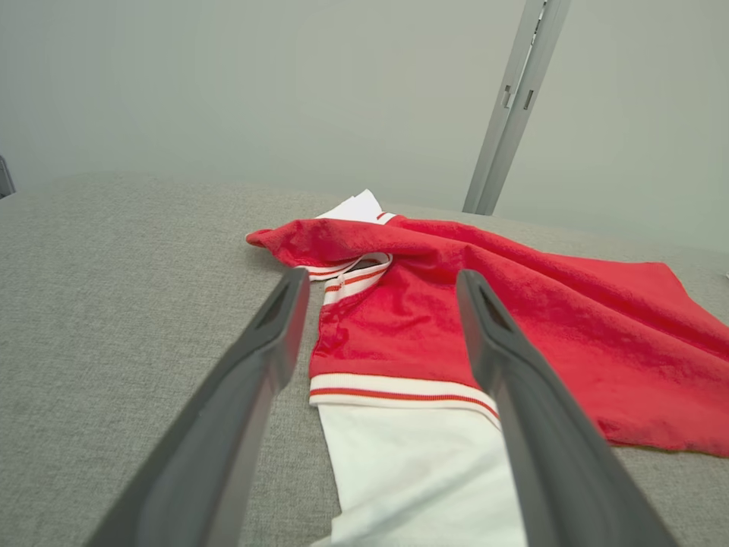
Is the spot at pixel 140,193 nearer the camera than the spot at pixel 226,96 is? yes
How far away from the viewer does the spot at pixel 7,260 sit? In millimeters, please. 273mm
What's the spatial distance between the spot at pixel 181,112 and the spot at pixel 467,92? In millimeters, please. 533mm
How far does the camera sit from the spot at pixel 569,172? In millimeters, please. 760mm
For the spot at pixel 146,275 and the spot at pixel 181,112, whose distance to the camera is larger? the spot at pixel 181,112
